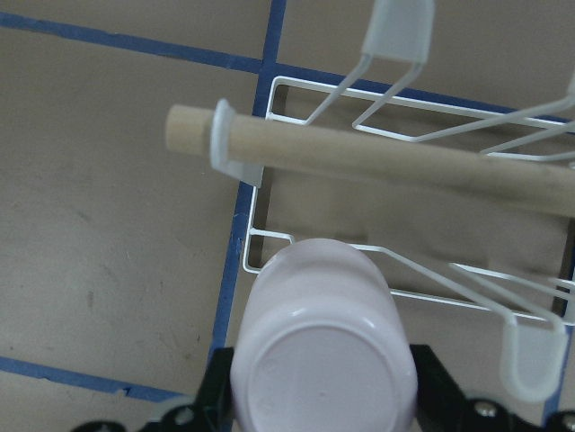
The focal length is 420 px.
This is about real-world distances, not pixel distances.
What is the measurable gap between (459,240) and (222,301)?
169mm

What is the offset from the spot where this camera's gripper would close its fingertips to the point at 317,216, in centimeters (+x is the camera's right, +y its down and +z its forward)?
(0.8, -5.7, 12.8)

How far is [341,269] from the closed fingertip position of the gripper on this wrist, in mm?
38

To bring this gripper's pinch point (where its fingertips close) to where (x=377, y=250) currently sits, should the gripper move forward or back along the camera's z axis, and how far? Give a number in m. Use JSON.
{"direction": "forward", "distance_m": 0.127}

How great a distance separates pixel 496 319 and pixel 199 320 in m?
0.20

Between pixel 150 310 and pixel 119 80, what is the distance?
0.16 metres

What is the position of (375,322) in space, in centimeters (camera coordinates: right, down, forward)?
(2.8, 3.4, 13.3)

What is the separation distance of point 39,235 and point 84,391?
114mm

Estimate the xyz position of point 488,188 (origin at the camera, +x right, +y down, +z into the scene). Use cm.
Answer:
(5.5, -0.8, 11.5)

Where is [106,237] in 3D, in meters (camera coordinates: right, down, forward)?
(-0.128, 0.015, 0.291)

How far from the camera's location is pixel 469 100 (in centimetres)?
28.4

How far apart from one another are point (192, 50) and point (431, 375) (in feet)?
0.83

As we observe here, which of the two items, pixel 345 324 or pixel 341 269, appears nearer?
pixel 345 324

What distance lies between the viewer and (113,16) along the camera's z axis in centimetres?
28.8

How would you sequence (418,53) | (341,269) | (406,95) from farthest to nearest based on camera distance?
(406,95) > (341,269) > (418,53)

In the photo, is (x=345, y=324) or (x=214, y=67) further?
(x=214, y=67)

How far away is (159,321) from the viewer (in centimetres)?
29.2

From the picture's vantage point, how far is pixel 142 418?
0.29 m

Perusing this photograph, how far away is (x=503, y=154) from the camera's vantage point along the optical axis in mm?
285

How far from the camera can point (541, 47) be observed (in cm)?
28.2

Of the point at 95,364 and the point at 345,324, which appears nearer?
the point at 345,324

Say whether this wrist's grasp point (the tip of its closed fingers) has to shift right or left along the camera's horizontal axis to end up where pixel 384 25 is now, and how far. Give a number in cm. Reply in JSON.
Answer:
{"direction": "right", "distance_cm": 1.8}

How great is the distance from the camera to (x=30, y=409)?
29.5 centimetres

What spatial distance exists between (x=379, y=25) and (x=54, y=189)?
25.5cm

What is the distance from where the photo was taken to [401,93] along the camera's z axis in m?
0.28

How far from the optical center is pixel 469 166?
0.11 meters

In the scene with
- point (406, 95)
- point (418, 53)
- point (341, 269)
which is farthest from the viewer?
point (406, 95)
